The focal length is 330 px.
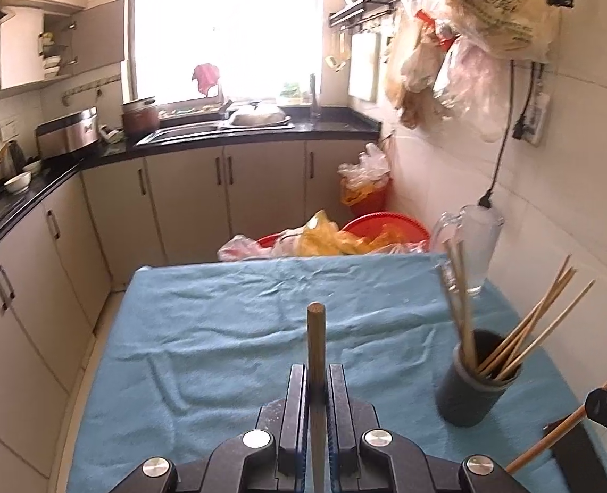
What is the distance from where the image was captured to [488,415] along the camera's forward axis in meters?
0.332

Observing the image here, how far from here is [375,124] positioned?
4.736ft

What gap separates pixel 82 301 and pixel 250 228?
909 millimetres

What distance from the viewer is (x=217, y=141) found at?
53.72 inches

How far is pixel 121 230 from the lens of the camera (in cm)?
148.6

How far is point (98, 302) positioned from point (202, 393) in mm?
1422

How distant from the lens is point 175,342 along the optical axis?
43.9 cm

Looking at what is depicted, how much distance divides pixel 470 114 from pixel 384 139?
0.773m

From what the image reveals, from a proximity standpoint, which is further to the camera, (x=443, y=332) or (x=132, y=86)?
(x=132, y=86)

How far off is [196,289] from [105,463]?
0.336 meters

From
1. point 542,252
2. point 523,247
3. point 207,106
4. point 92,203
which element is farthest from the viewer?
point 207,106

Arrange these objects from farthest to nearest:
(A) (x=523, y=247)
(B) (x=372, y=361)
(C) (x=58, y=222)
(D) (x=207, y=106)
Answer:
(D) (x=207, y=106) > (C) (x=58, y=222) > (A) (x=523, y=247) > (B) (x=372, y=361)

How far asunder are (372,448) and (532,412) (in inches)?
16.89

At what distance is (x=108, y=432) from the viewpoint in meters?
0.299

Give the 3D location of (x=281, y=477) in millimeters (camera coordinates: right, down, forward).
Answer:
(-6, 54, 63)

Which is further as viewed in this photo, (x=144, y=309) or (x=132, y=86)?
(x=132, y=86)

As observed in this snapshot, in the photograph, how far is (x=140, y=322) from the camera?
1.545 ft

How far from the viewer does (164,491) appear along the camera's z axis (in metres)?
0.053

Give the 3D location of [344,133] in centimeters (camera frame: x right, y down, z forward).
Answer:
(18.0, -51.8, 142.4)

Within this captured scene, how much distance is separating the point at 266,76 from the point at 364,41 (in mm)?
648

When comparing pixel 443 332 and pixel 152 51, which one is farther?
pixel 152 51

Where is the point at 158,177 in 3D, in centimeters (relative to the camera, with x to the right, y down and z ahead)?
(-67.0, -33.5, 139.3)

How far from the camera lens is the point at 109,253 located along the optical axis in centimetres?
154.3
